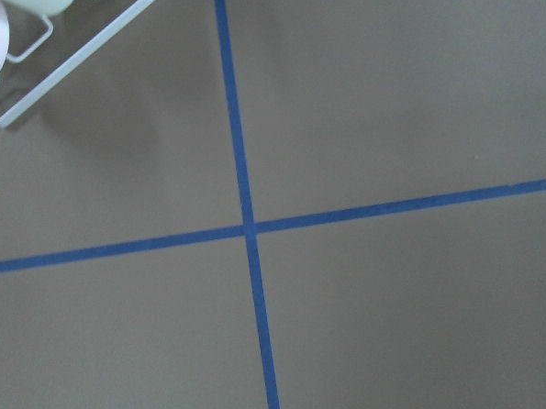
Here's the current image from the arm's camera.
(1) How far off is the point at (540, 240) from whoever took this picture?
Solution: 37.4 centimetres
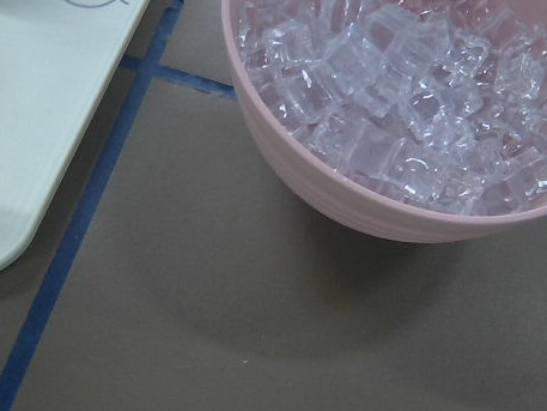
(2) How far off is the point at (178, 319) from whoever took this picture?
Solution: 28.0 centimetres
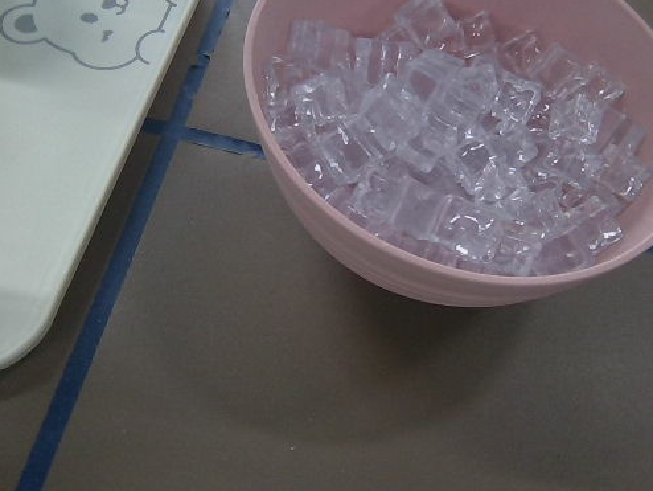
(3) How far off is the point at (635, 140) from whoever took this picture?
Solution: 29.6 centimetres
